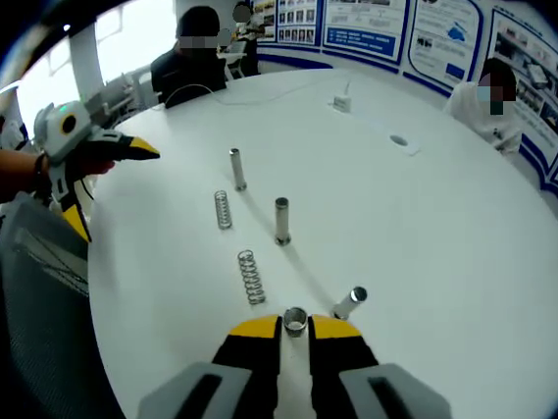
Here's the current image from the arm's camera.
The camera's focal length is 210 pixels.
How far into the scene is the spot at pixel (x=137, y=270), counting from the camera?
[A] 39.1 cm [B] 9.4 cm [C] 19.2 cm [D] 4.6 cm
[C] 19.2 cm
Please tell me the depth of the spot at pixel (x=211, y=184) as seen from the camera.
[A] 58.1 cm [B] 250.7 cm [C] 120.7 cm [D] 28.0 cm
[D] 28.0 cm
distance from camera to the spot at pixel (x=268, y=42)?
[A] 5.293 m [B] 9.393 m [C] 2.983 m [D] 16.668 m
[C] 2.983 m
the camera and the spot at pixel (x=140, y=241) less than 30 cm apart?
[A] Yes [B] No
[A] Yes
